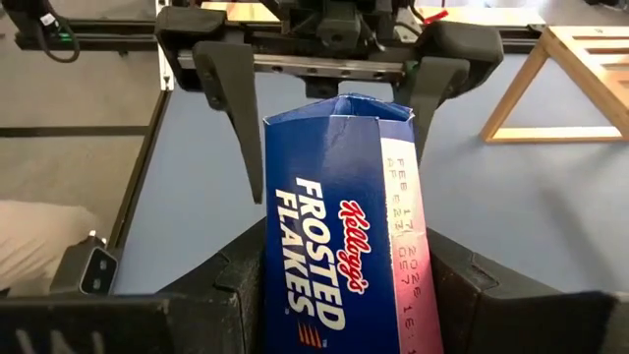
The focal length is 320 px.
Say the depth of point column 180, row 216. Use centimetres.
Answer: approximately 36.4 centimetres
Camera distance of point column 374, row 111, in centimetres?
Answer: approximately 7.8 centimetres
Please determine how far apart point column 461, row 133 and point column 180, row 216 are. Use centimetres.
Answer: approximately 40.3 centimetres
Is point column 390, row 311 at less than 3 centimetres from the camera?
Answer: no
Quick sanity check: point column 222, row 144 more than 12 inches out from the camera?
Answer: yes
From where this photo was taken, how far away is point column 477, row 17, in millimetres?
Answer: approximately 667 millimetres
